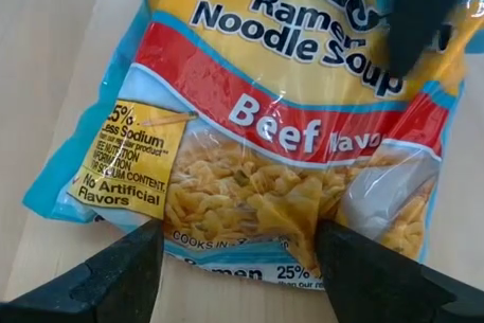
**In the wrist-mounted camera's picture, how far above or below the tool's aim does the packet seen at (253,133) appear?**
up 1.2in

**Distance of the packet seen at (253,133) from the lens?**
4.1in

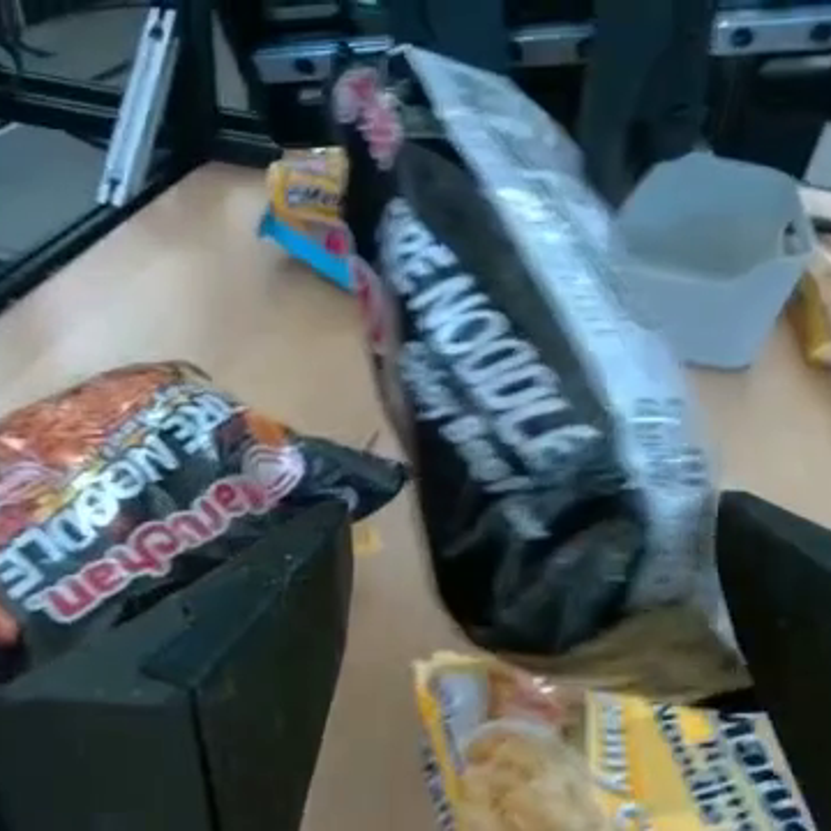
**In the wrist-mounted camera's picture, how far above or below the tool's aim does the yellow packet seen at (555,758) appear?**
down 4.3in

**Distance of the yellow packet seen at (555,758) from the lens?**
8.4in

